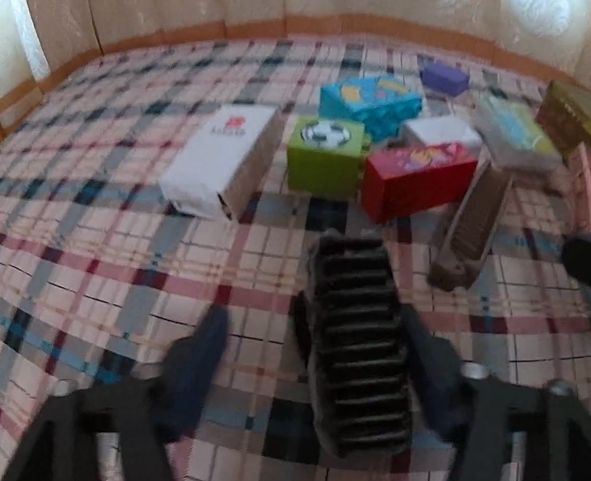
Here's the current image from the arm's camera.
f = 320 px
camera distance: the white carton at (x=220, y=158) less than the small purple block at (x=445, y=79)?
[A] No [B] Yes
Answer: [B]
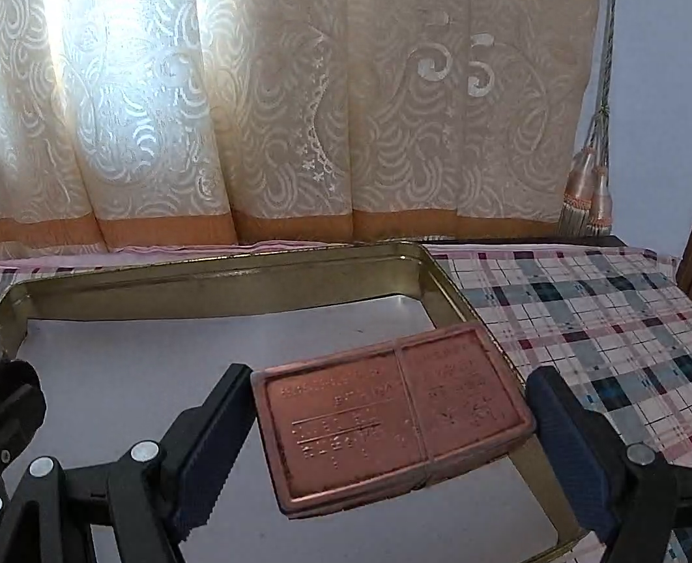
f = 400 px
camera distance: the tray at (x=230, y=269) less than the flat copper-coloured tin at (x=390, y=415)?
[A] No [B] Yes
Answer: [A]
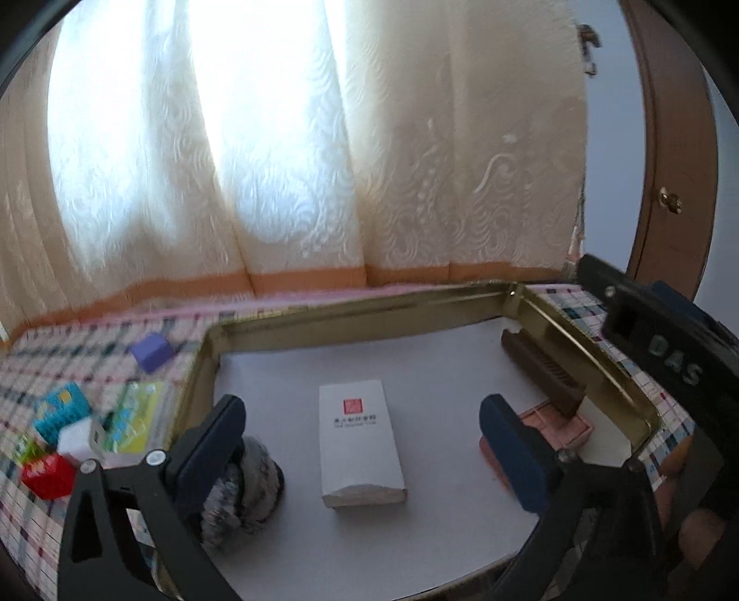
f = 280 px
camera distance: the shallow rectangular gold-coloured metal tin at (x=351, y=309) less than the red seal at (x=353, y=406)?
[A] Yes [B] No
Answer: [B]
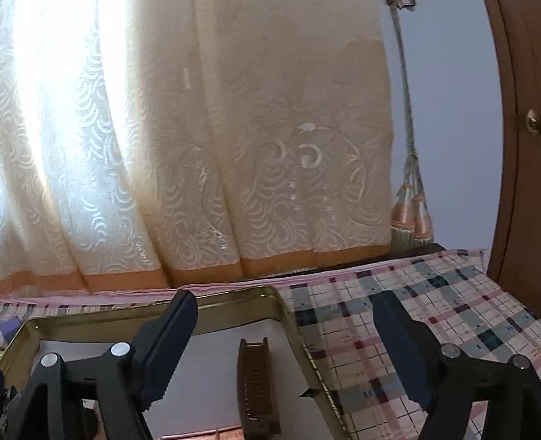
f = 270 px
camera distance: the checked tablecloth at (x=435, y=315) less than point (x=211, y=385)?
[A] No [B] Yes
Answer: [A]
